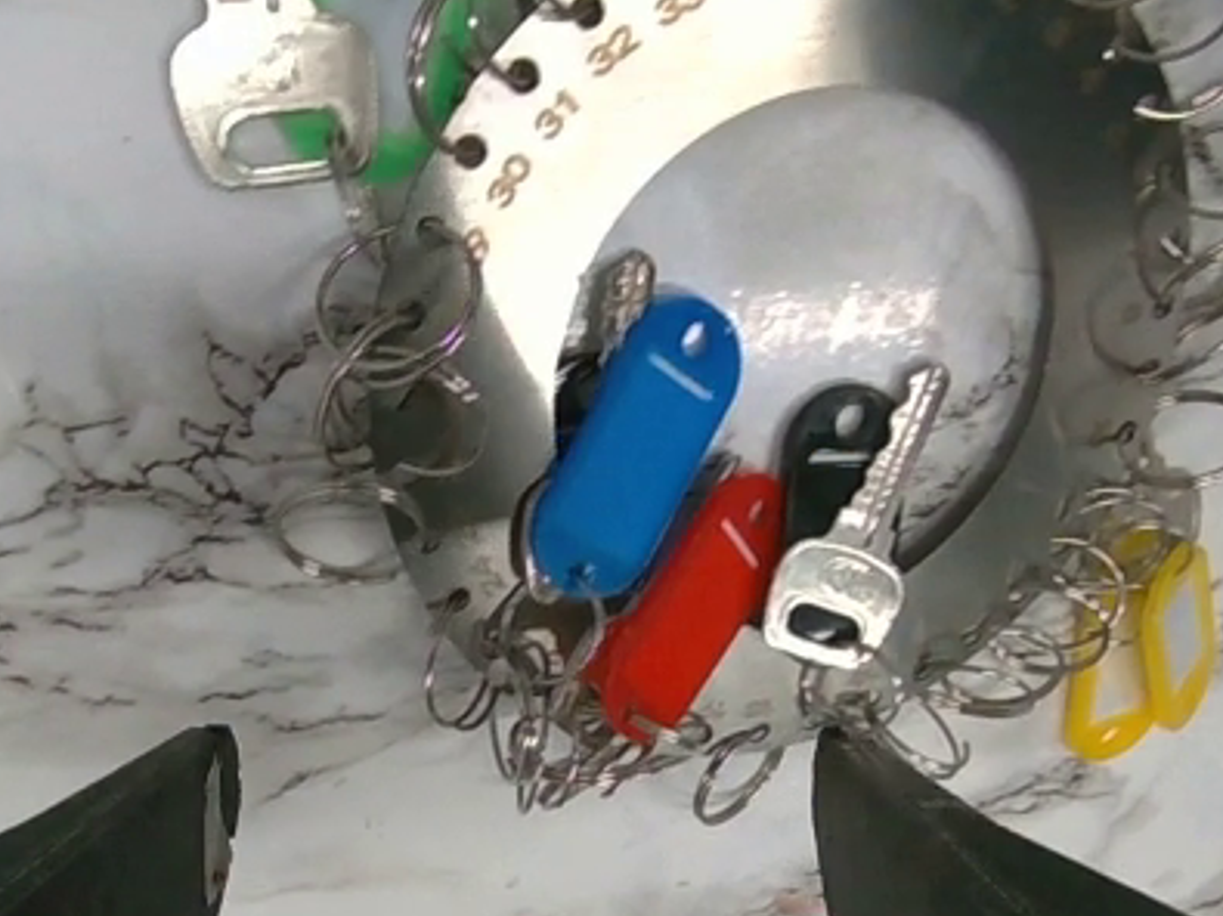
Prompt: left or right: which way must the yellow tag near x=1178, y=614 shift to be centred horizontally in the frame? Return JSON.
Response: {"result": "left"}

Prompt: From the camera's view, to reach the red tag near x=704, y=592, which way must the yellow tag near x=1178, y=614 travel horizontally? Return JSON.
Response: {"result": "left"}

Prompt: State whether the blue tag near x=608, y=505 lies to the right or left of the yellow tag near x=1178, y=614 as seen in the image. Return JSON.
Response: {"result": "left"}

